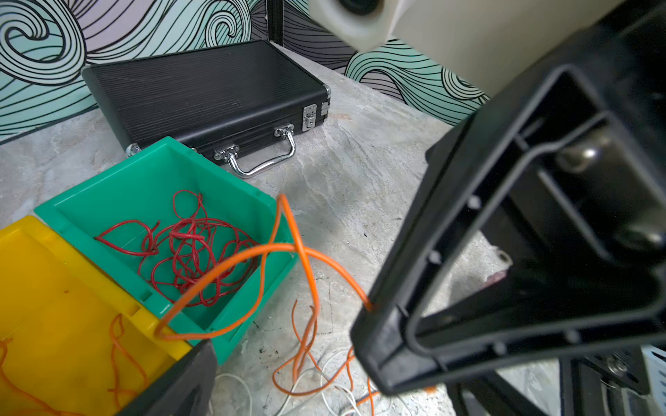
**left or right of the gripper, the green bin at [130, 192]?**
left

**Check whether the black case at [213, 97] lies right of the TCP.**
no

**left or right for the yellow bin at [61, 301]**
left

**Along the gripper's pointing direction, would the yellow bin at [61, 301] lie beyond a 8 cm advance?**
yes

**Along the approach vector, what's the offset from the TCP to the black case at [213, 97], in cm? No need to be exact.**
30

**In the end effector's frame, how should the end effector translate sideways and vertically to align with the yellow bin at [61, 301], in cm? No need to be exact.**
24 to the left / 8 down

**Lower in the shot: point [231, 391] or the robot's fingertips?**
point [231, 391]

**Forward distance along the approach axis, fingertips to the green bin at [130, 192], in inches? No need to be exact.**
6

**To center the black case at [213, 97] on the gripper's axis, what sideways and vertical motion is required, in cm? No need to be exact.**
16 to the left / 8 up

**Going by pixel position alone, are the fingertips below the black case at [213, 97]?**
yes

